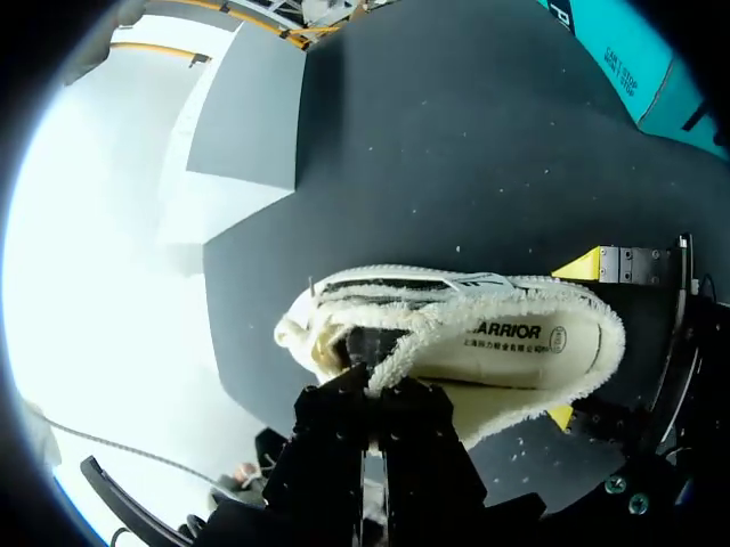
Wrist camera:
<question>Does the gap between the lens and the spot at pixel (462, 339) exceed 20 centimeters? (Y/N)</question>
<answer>N.</answer>
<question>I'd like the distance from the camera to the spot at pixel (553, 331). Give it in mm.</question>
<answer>116 millimeters.</answer>
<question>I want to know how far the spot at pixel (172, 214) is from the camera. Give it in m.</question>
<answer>0.248 meters.</answer>
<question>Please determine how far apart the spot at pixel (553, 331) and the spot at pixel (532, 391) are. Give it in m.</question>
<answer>0.041 meters.</answer>
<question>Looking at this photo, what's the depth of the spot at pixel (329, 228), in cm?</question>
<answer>24.5 centimeters.</answer>
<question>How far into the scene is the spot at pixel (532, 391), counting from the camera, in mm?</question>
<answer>116 millimeters.</answer>
